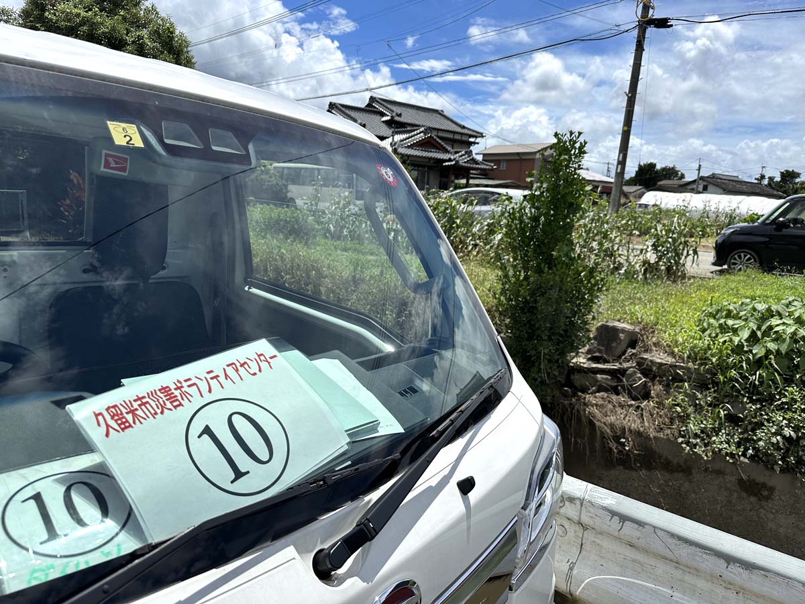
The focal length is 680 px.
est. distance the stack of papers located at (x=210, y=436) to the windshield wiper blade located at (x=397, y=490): 23 cm
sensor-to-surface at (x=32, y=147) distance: 87 cm
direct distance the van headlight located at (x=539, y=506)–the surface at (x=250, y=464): 51 cm
